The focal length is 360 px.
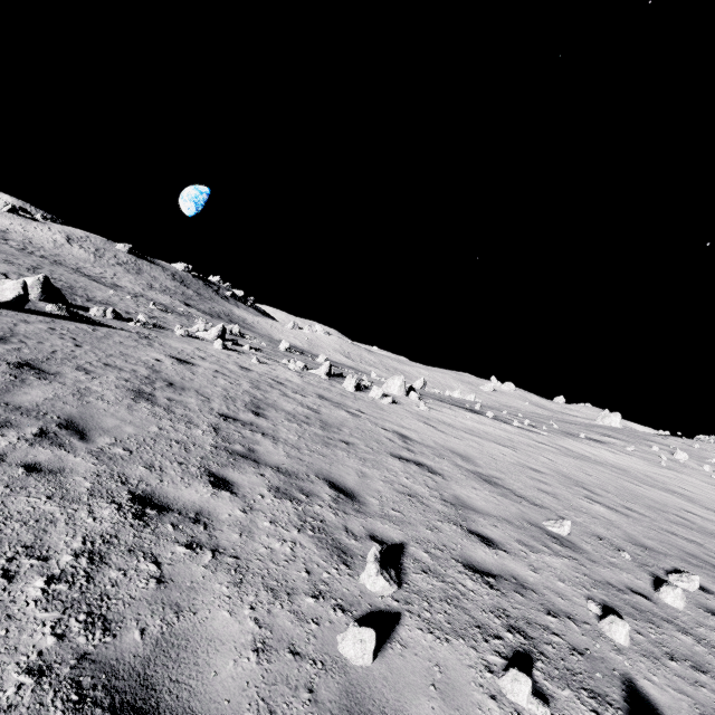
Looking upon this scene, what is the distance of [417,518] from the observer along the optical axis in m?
5.69

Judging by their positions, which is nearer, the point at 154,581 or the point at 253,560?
the point at 154,581

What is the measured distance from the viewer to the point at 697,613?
17.2 feet

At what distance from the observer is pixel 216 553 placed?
3520mm

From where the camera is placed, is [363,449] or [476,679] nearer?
[476,679]

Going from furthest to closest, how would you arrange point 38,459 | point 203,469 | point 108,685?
point 203,469 → point 38,459 → point 108,685

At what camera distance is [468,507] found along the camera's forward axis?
6.78 m

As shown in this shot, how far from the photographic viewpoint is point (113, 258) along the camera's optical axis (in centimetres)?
7625

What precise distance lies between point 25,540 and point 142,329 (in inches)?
748

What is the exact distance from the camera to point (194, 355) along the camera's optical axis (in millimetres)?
15609

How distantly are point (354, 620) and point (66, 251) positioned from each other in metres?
82.9

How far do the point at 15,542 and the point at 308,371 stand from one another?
18659mm

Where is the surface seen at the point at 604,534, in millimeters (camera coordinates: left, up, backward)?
(-5200, -3721, -7512)

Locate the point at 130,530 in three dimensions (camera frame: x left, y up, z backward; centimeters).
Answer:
(222, -168, -349)

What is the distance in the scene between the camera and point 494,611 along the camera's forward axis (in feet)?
12.8

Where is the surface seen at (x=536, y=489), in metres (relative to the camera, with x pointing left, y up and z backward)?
(-4.70, -3.47, -9.37)

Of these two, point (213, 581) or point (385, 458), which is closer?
point (213, 581)

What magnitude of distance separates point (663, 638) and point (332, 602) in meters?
4.24

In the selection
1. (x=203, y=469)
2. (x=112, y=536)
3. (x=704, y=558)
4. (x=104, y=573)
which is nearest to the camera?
(x=104, y=573)

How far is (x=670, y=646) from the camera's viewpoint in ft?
13.9

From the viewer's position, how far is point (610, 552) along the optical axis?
6621mm

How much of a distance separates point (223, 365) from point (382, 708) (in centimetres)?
1406

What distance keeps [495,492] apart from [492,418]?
13.1 meters
